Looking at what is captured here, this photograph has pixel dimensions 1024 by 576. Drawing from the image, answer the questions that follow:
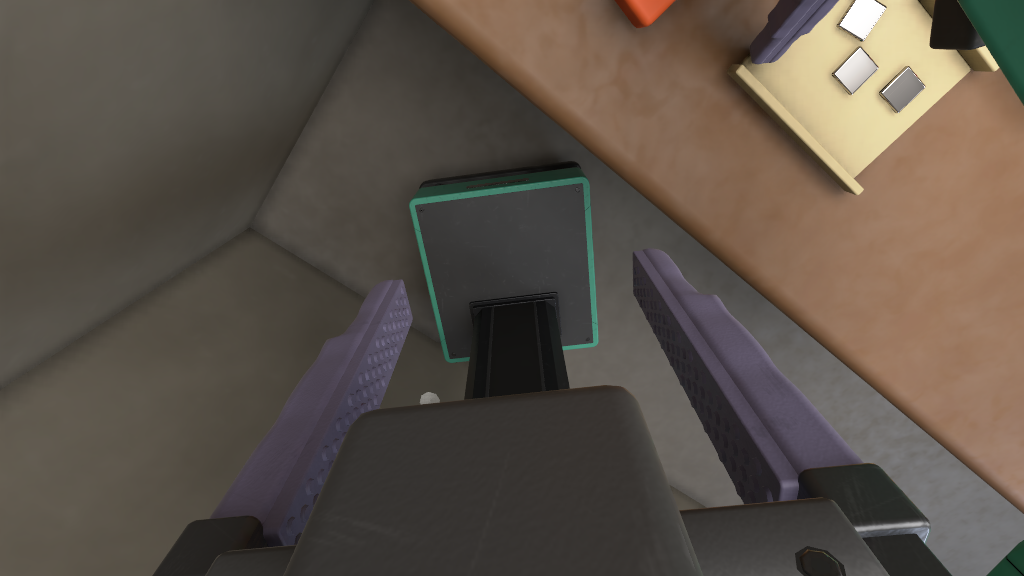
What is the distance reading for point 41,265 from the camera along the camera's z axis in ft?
1.86

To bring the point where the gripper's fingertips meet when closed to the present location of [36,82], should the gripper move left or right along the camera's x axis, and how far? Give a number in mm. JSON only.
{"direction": "left", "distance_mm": 414}

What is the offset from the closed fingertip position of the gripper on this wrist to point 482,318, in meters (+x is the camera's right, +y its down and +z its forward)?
(-0.070, 0.070, 0.897)

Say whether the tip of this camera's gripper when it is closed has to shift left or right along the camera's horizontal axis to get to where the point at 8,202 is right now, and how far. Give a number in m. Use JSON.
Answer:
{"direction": "left", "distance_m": 0.497}

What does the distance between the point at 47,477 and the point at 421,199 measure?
72.7 centimetres

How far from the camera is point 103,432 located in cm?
69.8

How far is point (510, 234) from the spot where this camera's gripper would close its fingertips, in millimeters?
891

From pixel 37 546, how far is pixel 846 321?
3.209 ft

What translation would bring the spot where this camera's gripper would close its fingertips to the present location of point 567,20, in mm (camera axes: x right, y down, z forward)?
(43, -218, 214)

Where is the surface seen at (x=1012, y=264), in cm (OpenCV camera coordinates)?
(51.5, -2.4, 48.1)

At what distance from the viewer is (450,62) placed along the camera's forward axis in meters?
1.11

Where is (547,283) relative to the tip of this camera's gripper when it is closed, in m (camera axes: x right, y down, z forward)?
(0.081, -0.010, 0.936)

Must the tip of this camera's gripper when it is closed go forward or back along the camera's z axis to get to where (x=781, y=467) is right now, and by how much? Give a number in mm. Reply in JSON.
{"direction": "back", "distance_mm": 93}

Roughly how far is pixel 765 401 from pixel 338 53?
3.955 ft

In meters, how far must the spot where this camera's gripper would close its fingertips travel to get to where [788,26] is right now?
0.31

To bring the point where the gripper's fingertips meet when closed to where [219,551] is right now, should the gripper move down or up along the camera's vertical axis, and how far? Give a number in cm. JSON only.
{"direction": "down", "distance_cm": 4.1}

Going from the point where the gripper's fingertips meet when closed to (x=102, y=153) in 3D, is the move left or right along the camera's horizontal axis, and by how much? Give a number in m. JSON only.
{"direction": "left", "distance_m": 0.476}

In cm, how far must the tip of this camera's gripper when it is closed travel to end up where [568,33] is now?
30.5

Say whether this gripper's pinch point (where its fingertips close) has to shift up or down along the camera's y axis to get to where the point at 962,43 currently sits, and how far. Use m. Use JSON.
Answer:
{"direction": "up", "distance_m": 0.109}

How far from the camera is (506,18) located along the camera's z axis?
1.251 feet
